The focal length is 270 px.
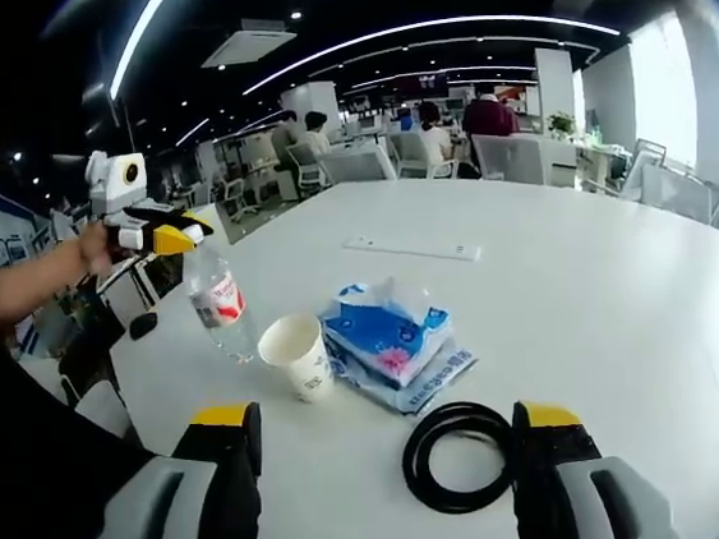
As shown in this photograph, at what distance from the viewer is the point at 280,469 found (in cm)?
22.0

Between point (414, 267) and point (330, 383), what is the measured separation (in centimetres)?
28.0

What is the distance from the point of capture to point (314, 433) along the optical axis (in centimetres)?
25.5

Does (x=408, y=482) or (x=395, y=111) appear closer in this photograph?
(x=408, y=482)

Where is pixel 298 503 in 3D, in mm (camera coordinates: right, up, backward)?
(-66, -225, -184)

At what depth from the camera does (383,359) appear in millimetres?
286

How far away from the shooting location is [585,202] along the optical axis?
636 millimetres

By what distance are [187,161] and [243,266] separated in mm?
5196

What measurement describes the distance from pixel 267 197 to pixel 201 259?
460.7 centimetres

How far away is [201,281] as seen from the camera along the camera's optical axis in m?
0.25

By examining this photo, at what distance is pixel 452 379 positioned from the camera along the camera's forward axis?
0.912 feet

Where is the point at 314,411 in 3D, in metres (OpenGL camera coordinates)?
(-0.055, -0.165, -0.281)

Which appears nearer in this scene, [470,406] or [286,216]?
[470,406]

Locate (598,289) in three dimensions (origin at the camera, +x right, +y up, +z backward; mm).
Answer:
(404, -27, -325)

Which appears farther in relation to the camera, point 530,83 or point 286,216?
point 530,83

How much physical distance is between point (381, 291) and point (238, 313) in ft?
0.54

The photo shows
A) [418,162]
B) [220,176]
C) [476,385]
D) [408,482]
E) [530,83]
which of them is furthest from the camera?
[220,176]

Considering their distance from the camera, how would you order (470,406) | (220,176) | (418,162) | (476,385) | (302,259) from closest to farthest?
1. (470,406)
2. (476,385)
3. (302,259)
4. (418,162)
5. (220,176)

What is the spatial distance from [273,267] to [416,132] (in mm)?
2250

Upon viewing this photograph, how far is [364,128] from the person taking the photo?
12.171 ft

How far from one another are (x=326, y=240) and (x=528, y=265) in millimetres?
478

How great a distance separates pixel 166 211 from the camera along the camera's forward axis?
269 millimetres

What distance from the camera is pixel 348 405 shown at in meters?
0.28
